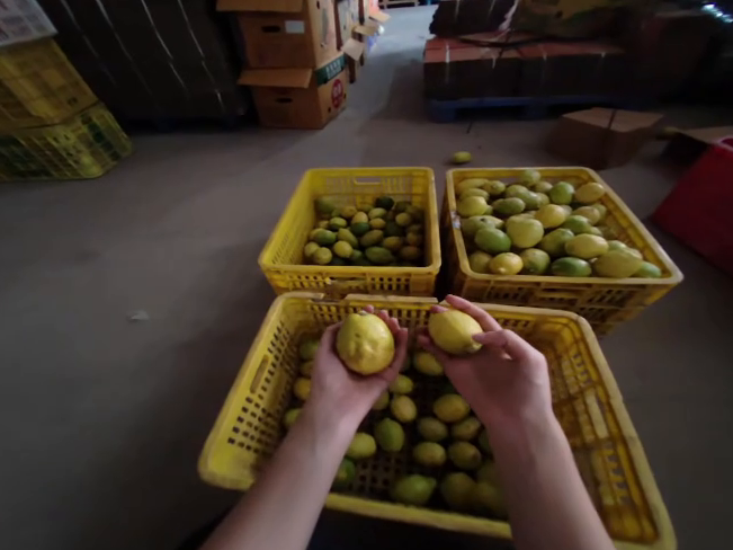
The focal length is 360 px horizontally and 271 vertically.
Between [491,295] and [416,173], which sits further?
[416,173]

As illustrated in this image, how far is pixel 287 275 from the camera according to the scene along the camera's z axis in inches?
27.86

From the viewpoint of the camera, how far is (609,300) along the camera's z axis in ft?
2.297

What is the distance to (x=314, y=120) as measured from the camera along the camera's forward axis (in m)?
1.696

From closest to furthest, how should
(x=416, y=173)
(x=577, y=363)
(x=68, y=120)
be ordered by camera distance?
(x=577, y=363) < (x=416, y=173) < (x=68, y=120)

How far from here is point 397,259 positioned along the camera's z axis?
93.1cm

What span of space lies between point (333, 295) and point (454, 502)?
0.476m

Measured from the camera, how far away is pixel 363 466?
63.8cm

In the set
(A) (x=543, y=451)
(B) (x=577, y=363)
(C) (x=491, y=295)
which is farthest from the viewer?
(C) (x=491, y=295)

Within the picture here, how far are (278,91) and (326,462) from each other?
189.8 cm

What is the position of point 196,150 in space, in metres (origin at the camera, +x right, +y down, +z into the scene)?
(-0.876, -0.852, 1.735)

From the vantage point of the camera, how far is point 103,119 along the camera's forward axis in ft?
4.952

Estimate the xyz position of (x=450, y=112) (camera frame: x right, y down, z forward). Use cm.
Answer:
(40.2, -104.6, 169.6)

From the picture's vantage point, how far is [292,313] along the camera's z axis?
2.127 feet

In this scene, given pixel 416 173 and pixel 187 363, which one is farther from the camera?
pixel 416 173

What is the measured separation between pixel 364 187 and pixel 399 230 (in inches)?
8.06

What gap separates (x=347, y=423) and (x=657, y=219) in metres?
1.319

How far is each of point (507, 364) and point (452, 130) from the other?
173.6cm

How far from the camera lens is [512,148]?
59.67 inches

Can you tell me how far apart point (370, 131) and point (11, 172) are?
65.93 inches

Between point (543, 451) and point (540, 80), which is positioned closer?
point (543, 451)

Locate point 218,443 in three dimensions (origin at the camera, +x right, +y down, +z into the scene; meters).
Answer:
(-0.186, 0.278, 0.452)

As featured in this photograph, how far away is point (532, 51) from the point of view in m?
1.512
